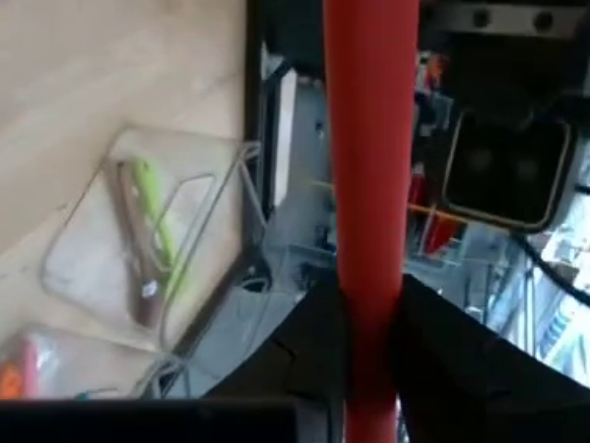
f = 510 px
(1) How far does the camera sit from the surface at (255, 140)?
A: 1.09 metres B: 0.67 metres C: 0.41 metres
Solution: B: 0.67 metres
(2) Which lies at the greater depth: the surface at (182, 329) or the surface at (86, 82)?
A: the surface at (86, 82) B: the surface at (182, 329)
Solution: B: the surface at (182, 329)
(3) Tell me how far into the scene the surface at (58, 343) sits, measured from the camera.
A: 0.12 metres B: 0.41 metres C: 0.06 metres D: 0.22 metres
Solution: B: 0.41 metres
(4) How much distance separates the camera from the surface at (567, 183)?
A: 0.19 metres B: 0.10 metres C: 0.06 metres
Solution: A: 0.19 metres
(5) I want the depth gap: how far behind the surface at (379, 404) is the surface at (223, 36)?
A: 0.43 metres B: 0.67 metres
Solution: A: 0.43 metres
